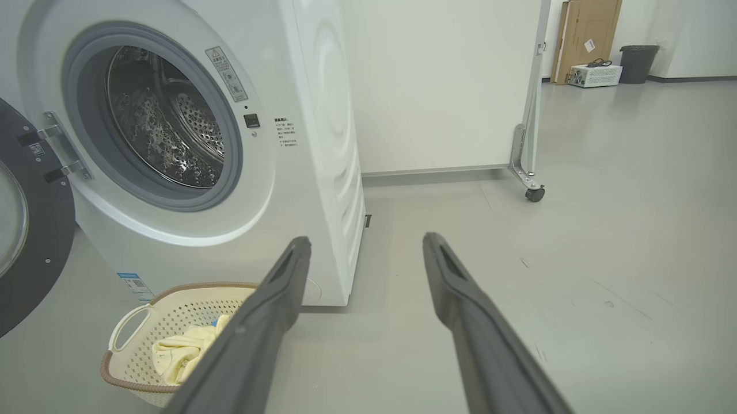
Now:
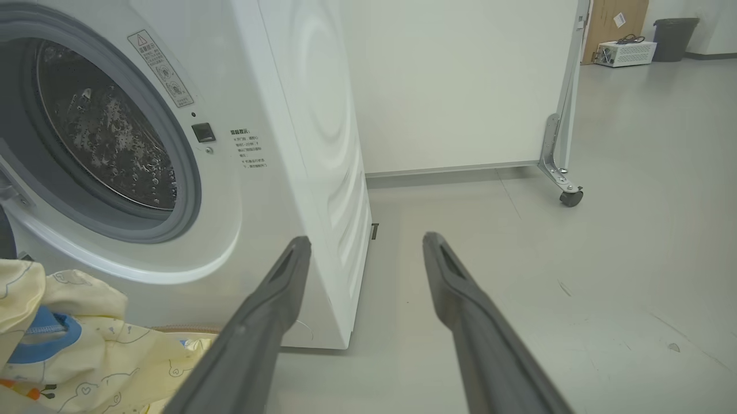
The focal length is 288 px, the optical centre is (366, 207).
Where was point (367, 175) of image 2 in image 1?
[363, 172]
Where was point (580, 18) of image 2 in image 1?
[539, 45]
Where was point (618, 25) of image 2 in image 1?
[588, 50]
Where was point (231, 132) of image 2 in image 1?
[275, 120]
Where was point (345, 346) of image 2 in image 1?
[345, 303]
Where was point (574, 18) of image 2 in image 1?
[535, 45]
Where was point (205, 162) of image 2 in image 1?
[249, 143]
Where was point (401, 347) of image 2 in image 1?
[390, 306]
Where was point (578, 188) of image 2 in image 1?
[540, 186]
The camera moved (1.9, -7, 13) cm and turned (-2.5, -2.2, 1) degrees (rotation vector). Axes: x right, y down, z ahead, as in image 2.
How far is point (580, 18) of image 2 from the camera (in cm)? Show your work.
In image 1: (539, 45)
Lens distortion: too large to triangulate
Depth: about 73.7 cm
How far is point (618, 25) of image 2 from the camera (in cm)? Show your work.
In image 1: (588, 50)
Lens distortion: too large to triangulate
Depth: about 210.9 cm
